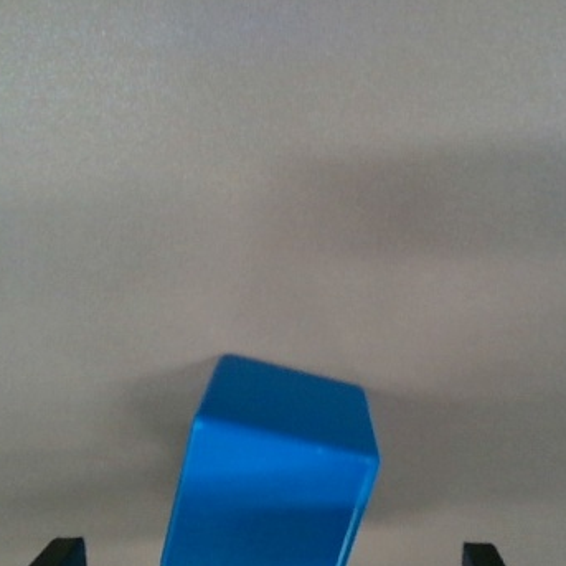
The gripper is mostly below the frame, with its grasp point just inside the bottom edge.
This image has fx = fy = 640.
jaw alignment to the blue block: left 0.0 centimeters, then up 2.3 centimeters
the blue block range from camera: 16.5 centimeters
